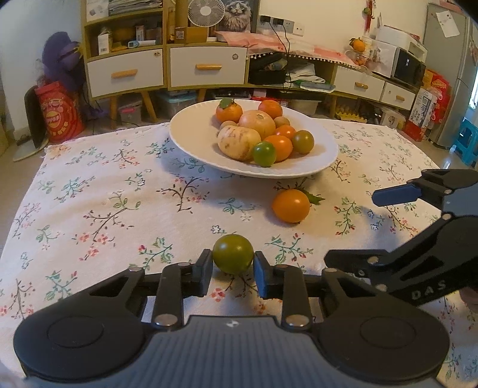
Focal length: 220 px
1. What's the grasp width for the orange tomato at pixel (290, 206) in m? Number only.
0.037
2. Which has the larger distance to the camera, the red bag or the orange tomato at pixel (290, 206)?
red bag
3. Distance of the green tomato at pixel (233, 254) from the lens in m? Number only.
0.143
